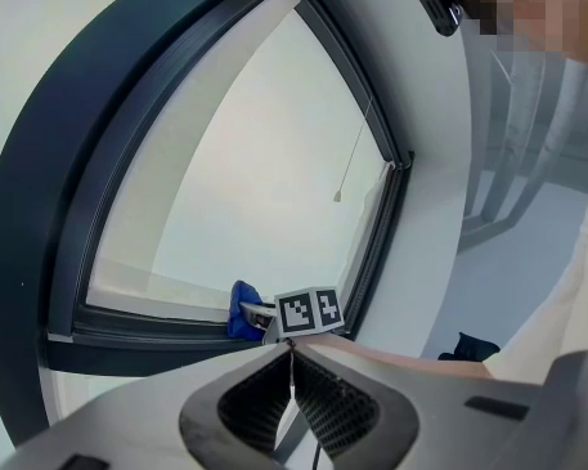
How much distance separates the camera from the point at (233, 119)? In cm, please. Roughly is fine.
That's 32 centimetres.
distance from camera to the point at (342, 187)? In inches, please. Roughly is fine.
It's roughly 24 inches from the lens.
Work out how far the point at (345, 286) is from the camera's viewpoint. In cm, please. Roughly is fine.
Roughly 75 centimetres from the viewpoint.
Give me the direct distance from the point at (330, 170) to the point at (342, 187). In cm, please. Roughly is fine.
That's roughly 9 centimetres.
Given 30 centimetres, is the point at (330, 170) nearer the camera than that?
No
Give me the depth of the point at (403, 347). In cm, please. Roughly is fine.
It's 60 centimetres away.
